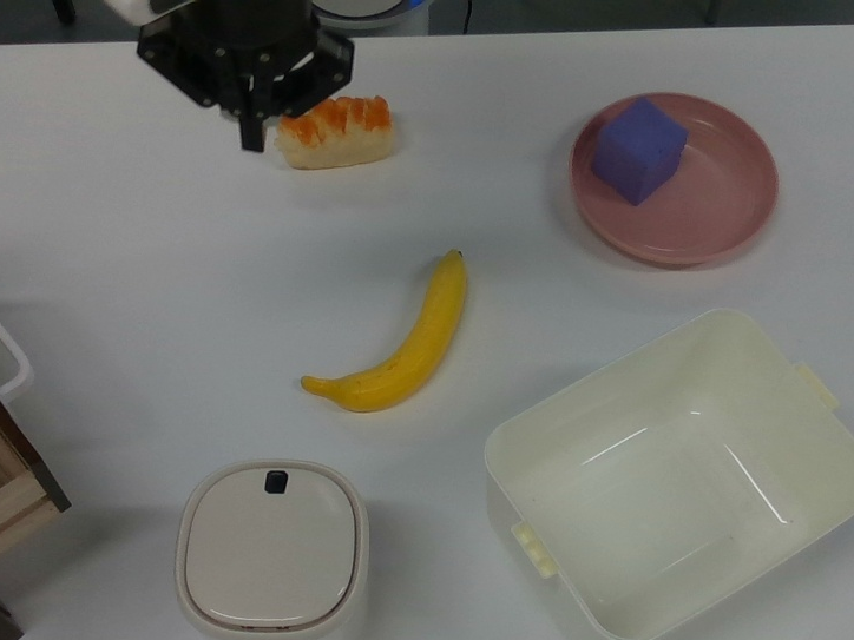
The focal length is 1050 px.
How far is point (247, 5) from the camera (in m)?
0.54
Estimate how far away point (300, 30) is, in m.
0.59
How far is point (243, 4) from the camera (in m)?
0.54
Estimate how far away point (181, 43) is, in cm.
61.9
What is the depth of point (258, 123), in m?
0.67
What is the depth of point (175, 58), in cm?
62.5
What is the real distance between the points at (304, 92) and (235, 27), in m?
0.09
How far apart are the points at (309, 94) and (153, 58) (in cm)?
9.2
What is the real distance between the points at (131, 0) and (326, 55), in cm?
15.7
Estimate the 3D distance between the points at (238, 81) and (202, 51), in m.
0.03
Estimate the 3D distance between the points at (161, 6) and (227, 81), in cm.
13.1
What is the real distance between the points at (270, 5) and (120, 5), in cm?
8.8
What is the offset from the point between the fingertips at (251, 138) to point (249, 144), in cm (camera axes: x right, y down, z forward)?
0.0, 0.6, -0.9
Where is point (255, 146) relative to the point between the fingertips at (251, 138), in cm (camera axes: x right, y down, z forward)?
0.4, 0.8, -0.9
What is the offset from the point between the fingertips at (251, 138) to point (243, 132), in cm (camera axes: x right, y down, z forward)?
-0.1, 0.2, -2.3
